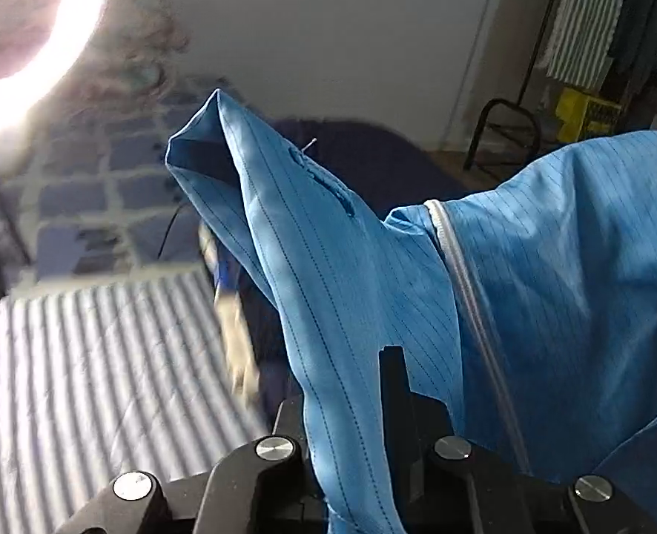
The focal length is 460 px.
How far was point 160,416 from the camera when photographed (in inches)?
14.84

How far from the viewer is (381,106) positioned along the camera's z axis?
6.103 feet

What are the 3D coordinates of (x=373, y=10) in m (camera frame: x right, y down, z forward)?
(0.160, -0.983, 1.554)

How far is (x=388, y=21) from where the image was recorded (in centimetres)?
161.7

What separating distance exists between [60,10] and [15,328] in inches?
12.55

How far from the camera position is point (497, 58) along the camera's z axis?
1.961 m

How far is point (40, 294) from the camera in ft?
1.512

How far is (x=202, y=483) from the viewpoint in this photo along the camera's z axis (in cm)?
7.4

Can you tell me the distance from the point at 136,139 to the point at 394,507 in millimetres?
936

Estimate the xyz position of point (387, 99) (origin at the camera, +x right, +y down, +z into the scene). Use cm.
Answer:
(24.6, -71.2, 185.1)

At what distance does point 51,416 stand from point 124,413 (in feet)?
0.231

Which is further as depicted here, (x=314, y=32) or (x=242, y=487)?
(x=314, y=32)

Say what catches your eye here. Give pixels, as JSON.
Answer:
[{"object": "blue garment", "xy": [566, 294]}]

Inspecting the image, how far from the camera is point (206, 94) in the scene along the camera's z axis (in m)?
1.177

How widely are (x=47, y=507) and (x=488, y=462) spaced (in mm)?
358

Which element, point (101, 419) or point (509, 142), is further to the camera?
point (509, 142)

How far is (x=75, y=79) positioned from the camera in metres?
0.817

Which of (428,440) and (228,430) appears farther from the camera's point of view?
(228,430)
